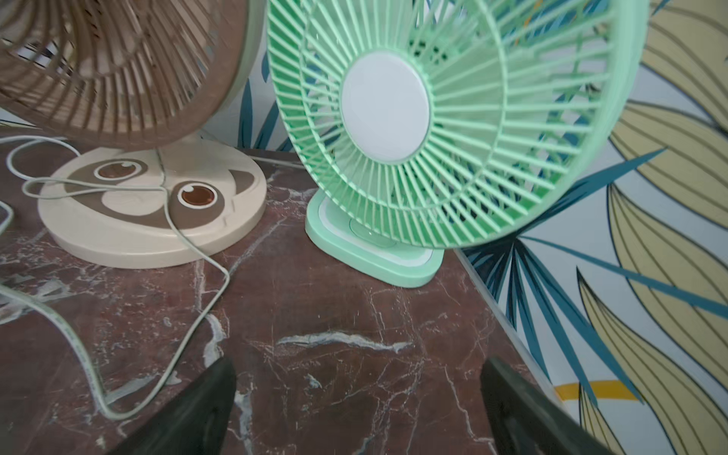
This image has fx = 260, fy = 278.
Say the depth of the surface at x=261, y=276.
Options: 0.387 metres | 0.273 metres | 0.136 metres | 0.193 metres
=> 0.273 metres
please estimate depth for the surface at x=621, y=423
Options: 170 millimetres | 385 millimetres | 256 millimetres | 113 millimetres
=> 256 millimetres
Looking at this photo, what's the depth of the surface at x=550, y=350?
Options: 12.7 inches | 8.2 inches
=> 12.7 inches
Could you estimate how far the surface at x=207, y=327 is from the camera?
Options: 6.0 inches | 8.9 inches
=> 8.9 inches
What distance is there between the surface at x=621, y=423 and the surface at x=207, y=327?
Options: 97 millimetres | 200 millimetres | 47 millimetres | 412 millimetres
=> 412 millimetres
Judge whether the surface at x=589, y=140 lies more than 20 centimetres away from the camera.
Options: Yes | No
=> No
